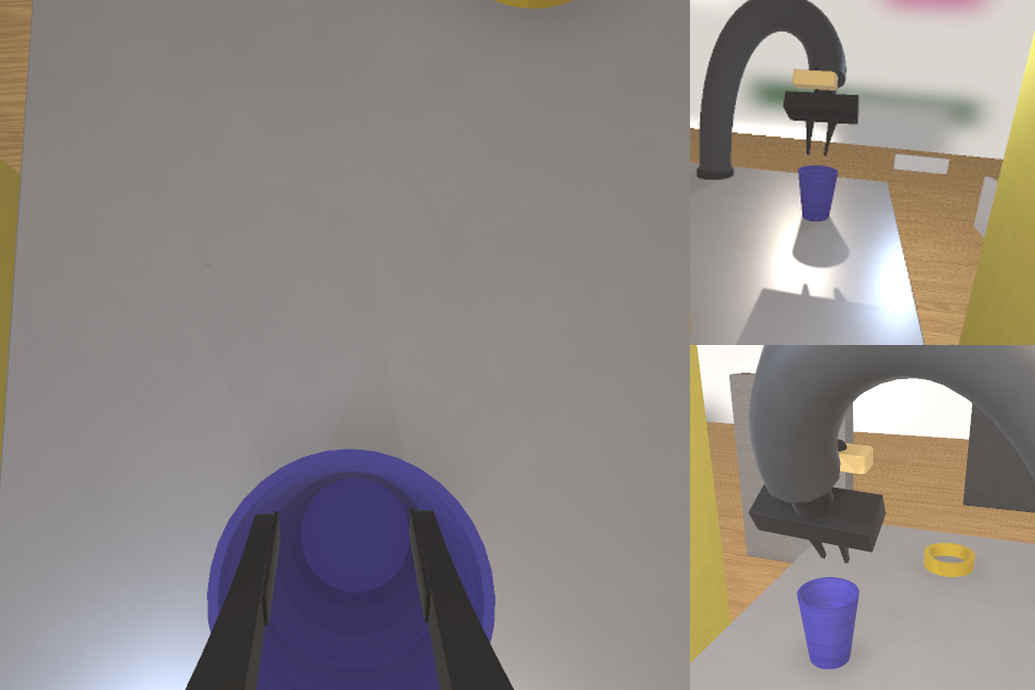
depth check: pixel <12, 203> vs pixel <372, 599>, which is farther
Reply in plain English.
Pixel <12, 203>, it's more distant.
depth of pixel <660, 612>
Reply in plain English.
Maybe 22.6 cm.
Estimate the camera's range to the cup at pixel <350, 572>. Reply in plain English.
Close to 22.9 cm.
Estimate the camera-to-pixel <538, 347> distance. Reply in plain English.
Around 24.8 cm.
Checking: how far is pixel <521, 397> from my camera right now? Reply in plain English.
Around 24.4 cm.
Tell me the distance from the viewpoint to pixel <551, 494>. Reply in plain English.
Maybe 23.6 cm.
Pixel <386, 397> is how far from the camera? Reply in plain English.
That's 24.7 cm.
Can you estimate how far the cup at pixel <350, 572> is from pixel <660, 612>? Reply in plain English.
About 13.5 cm.
